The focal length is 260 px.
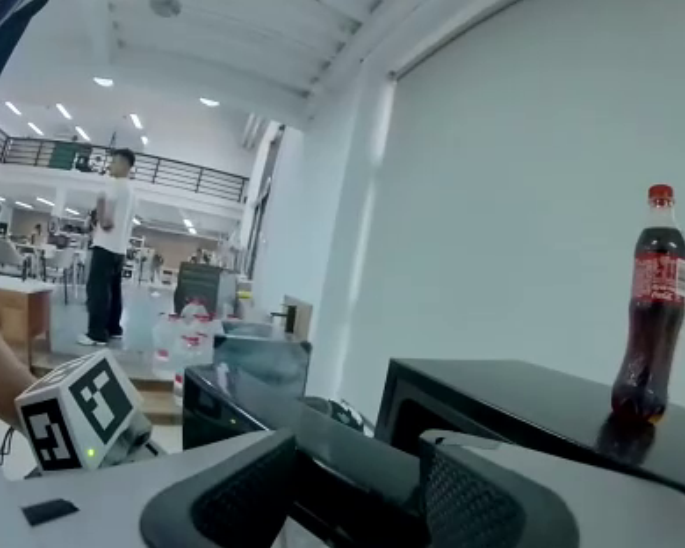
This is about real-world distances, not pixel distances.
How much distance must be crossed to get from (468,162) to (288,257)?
1.504 meters

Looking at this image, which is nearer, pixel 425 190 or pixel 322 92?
pixel 425 190

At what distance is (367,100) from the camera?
149.0 cm

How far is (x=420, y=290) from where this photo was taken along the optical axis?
1042 mm

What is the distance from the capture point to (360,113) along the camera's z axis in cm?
147.0

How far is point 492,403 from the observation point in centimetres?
18.8

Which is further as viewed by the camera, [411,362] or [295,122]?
[295,122]

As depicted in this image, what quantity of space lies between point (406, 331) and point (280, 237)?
68.37 inches

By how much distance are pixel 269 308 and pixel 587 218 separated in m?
2.292

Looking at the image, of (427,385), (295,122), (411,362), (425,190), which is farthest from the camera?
(295,122)

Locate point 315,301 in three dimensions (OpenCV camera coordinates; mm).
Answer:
(-152, 150, 1461)

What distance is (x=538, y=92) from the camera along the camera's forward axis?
0.683 metres

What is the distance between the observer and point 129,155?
195.5cm

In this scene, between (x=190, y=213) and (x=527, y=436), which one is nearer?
(x=527, y=436)

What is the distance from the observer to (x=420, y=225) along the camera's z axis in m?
1.113

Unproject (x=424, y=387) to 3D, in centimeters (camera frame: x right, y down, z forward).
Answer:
(8.3, 11.5, 24.6)

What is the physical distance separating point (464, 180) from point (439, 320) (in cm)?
54.3

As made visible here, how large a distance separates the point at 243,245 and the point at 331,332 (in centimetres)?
423.7

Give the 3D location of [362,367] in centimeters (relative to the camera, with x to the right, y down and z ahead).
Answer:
(10.2, 48.0, 129.5)

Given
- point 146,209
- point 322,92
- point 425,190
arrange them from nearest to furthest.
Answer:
point 425,190 → point 322,92 → point 146,209

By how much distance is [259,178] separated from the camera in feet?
18.059

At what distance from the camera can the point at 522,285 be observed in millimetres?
673

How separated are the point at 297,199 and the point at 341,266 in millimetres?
1008
